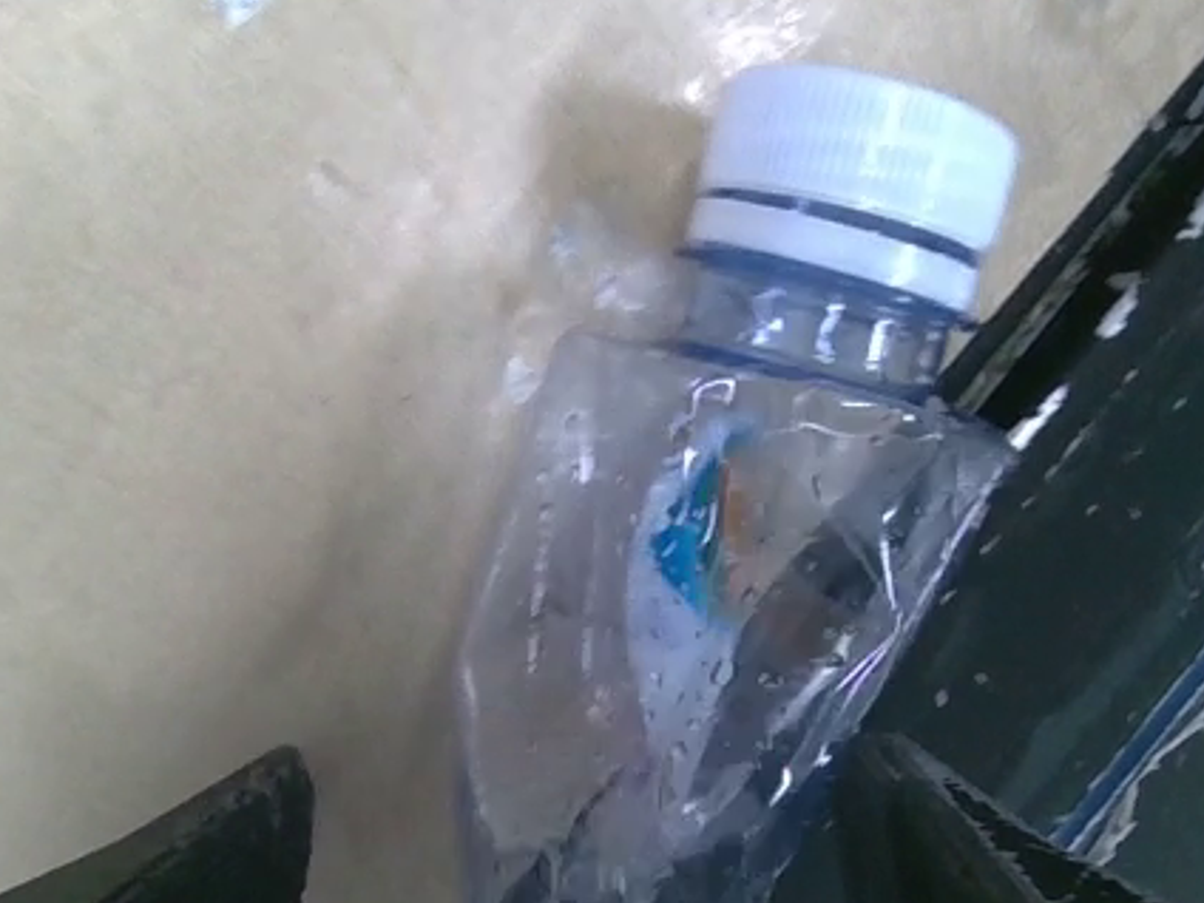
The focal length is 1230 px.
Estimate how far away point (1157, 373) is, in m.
0.185
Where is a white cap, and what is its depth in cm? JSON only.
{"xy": [861, 166], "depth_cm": 11.7}
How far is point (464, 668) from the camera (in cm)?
15.1
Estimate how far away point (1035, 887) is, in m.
0.095
